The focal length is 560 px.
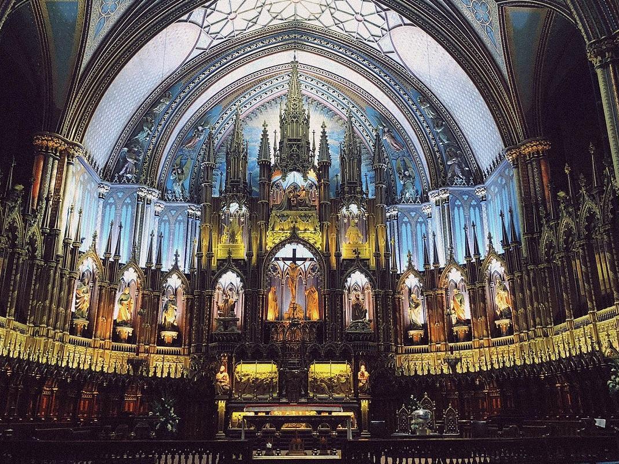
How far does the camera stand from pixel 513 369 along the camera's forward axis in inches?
796

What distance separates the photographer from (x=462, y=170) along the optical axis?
27.2m

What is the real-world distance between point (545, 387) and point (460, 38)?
14727 mm

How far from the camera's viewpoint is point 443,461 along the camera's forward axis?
1141 cm

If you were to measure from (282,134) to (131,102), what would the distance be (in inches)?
287

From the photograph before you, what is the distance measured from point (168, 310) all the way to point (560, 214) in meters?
16.3

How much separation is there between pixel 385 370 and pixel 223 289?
26.3 feet

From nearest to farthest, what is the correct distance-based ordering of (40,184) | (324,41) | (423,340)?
(40,184) < (423,340) < (324,41)

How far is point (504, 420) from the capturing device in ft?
64.7

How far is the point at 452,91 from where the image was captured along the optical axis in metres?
26.6

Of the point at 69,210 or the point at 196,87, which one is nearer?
the point at 69,210

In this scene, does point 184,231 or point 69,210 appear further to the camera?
point 184,231

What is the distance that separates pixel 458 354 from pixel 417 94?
1314 centimetres

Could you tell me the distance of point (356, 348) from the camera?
23.6 meters

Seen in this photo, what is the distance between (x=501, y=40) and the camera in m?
22.3

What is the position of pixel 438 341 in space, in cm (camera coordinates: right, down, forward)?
(557, 471, 2394)

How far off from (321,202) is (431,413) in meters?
11.5

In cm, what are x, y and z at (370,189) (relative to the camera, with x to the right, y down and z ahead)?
(334, -231, 3054)

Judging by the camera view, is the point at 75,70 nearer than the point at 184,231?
Yes

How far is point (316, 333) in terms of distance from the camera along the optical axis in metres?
24.3

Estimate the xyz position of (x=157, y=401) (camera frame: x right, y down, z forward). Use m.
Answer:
(-6.16, 6.85, 22.56)

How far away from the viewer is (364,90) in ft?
100

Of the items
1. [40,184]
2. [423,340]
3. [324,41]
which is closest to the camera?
[40,184]
